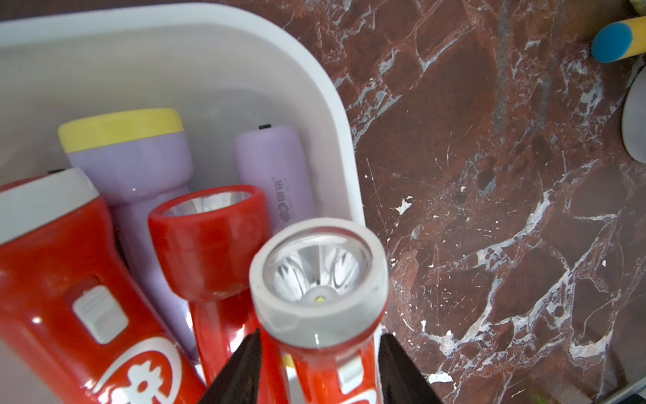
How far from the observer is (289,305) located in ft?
0.266

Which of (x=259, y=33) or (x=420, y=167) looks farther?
(x=420, y=167)

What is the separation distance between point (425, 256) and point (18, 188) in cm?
21.9

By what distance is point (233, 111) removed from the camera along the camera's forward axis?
14.7 cm

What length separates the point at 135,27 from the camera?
0.259 feet

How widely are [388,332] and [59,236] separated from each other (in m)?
0.208

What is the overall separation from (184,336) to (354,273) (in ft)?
0.283

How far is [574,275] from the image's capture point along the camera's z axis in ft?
0.854

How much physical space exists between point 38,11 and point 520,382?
1.467 ft

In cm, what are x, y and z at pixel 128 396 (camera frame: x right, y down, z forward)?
(-7.1, 6.7, 9.6)

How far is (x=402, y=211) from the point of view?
0.640ft

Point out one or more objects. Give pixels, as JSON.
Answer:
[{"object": "red flashlight", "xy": [318, 275]}]

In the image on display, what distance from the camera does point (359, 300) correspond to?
82mm

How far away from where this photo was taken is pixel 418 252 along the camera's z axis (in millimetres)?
206

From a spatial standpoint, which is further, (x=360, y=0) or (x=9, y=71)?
(x=360, y=0)

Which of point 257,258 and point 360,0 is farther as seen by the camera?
point 360,0

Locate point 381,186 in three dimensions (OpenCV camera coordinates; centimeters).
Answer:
(4.1, -1.0, 18.6)

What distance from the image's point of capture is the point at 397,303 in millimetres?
210
